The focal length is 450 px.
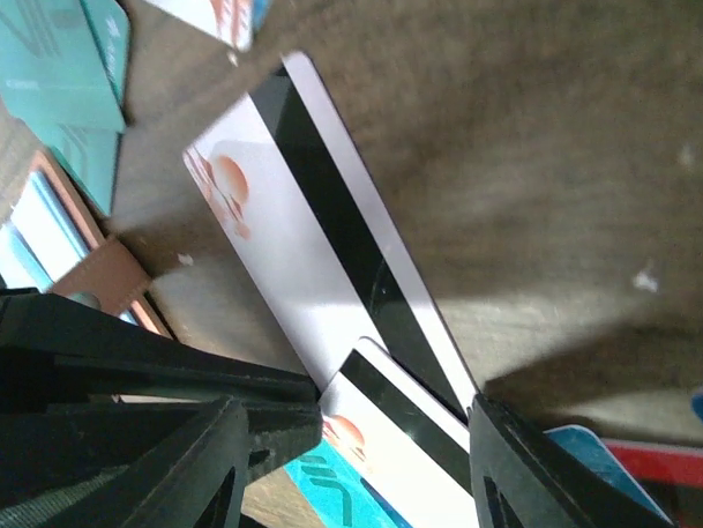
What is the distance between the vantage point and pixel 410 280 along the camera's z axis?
0.090 metres

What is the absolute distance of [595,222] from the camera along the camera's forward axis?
6.3 centimetres

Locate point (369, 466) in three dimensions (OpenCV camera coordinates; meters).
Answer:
(0.006, 0.061, 0.136)

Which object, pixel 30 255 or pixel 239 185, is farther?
pixel 30 255

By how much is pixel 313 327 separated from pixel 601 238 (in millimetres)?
75

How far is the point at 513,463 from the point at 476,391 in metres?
0.021

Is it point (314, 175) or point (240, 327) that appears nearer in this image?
point (314, 175)

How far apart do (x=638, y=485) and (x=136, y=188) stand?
0.487ft

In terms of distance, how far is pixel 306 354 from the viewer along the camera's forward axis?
128 mm

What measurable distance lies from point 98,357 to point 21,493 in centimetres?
3.2

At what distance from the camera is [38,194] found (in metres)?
0.178

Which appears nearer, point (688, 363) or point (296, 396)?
point (688, 363)

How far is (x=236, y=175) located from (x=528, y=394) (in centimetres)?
8.0

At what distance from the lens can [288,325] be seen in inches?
4.97

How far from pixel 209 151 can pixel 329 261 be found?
0.133ft

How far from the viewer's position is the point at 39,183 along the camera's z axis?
174 mm

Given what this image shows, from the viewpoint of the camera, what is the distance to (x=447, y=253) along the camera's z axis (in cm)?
8.1

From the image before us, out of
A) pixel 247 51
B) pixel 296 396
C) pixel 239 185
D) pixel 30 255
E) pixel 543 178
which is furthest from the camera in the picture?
pixel 30 255

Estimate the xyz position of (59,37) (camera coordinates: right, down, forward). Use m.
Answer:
(-0.081, -0.063, 0.123)

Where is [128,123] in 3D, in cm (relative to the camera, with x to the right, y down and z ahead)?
(-6.3, -4.0, 12.5)

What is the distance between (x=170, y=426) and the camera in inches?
4.06

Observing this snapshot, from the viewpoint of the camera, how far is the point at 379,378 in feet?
0.367

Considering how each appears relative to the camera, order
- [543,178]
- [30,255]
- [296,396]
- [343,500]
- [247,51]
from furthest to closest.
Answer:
[30,255] → [343,500] → [296,396] → [247,51] → [543,178]
